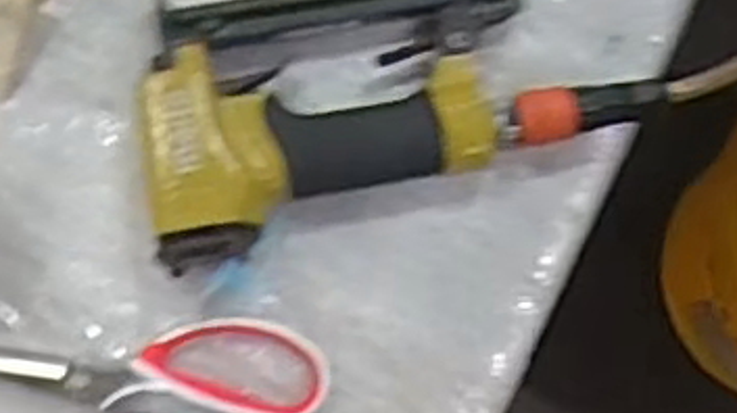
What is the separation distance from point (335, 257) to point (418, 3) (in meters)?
0.134

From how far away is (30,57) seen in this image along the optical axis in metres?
0.641

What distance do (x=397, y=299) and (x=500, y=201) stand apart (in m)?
0.073

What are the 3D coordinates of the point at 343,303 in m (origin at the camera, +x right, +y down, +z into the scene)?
(-0.012, 0.048, 0.621)

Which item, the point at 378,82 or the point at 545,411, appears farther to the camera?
the point at 545,411

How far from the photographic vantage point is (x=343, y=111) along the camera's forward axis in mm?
635

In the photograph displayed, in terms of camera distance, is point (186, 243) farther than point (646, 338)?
No

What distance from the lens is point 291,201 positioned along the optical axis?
24.24 inches

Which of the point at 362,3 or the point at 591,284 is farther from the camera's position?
the point at 591,284

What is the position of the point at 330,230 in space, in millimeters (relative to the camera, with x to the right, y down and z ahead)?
(-18, 12, 623)

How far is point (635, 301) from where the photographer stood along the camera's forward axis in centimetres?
124.7

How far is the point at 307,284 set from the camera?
0.617 m

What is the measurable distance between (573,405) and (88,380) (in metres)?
0.713

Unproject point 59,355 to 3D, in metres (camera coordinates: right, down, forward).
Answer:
(-0.151, 0.073, 0.618)

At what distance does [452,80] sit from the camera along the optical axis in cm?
61.0

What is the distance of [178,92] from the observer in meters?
0.613

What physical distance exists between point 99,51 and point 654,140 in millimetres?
697

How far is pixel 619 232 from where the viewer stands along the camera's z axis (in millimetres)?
1241

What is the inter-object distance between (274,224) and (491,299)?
118 mm

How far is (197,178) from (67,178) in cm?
7.4

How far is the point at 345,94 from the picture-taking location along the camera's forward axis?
2.102 ft
